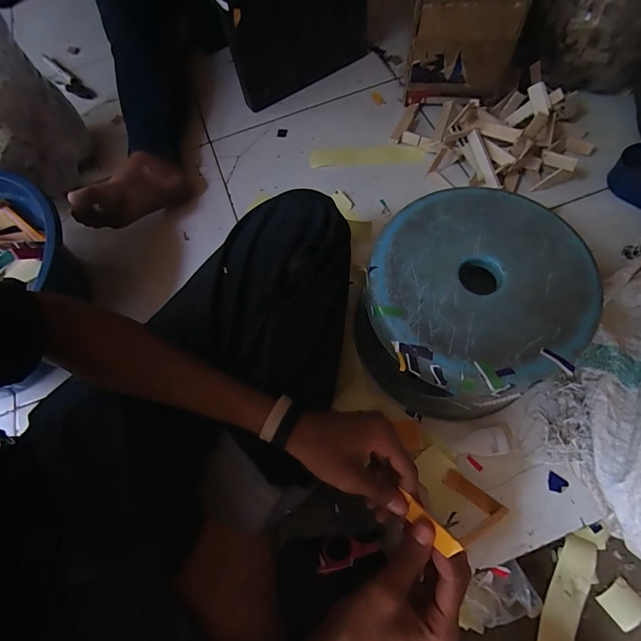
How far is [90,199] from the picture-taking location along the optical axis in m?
0.511

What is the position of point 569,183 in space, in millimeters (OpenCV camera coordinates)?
(407, -225, 587)

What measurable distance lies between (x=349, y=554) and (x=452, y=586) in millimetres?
126

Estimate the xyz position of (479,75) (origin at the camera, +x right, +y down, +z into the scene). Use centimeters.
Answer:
(26.4, -40.6, 59.5)

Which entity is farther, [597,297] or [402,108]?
[402,108]

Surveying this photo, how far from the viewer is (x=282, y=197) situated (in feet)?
1.437

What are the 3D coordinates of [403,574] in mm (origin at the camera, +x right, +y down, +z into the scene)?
(68, 207, 292)

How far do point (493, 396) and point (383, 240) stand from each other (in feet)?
0.640

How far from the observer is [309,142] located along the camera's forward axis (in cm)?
66.8

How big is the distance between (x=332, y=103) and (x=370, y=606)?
0.779 metres

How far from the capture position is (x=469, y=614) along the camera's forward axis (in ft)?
1.544

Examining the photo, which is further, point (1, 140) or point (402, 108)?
point (402, 108)

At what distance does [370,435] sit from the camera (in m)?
0.337

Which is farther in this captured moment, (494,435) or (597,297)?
(494,435)

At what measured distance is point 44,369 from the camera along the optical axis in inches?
20.40

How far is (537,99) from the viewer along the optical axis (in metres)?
0.549

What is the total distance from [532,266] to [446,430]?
22.6cm

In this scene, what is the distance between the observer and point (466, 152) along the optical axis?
1.993 ft

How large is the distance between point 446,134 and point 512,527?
0.578 metres

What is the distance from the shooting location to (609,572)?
484 mm

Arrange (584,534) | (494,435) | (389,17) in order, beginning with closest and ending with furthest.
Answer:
(494,435) < (584,534) < (389,17)

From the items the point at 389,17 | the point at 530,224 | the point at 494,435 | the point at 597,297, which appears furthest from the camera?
the point at 389,17

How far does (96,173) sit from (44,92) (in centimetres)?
13.7
